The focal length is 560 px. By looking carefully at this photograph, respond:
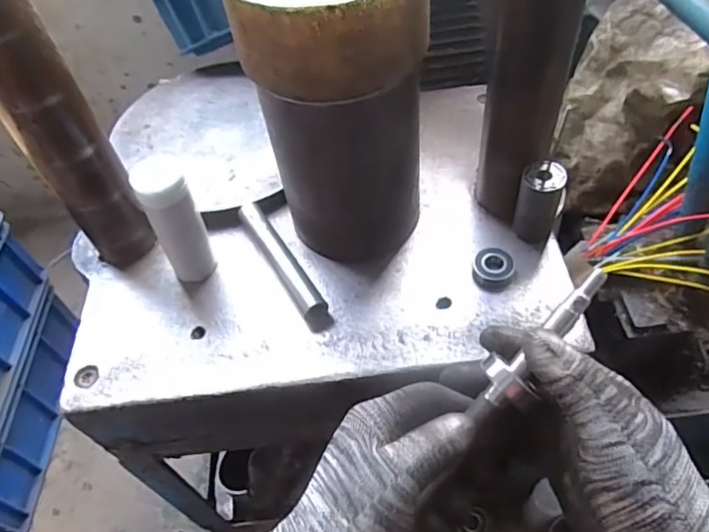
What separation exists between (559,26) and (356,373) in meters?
0.31

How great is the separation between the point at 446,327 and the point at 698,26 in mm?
392

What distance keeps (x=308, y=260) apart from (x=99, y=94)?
0.75 metres

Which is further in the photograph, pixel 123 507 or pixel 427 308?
pixel 123 507

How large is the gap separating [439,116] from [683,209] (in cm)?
28.5

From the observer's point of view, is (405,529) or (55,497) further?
(55,497)

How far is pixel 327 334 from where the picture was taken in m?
0.50

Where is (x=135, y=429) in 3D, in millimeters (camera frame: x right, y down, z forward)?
(-205, 153, 524)

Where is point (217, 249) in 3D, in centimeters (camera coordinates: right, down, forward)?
(-13.9, -1.7, 57.4)

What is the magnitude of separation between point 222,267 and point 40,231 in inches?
35.56

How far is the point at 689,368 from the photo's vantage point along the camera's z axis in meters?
0.57

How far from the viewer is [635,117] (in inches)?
25.48

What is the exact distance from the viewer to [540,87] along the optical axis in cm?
44.7

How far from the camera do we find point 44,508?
2.817 feet

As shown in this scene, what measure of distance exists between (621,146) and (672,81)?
83 millimetres

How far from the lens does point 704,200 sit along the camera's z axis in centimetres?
54.1

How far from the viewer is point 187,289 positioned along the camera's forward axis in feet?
1.78

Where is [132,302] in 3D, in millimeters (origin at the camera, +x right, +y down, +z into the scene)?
(-214, 36, 544)

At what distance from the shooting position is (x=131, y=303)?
1.781 feet

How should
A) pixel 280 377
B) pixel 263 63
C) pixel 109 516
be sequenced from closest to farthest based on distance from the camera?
pixel 263 63, pixel 280 377, pixel 109 516

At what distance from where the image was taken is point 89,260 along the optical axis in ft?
1.90

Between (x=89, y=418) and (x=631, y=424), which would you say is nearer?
(x=631, y=424)

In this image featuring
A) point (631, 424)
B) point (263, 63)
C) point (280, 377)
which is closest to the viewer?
point (631, 424)
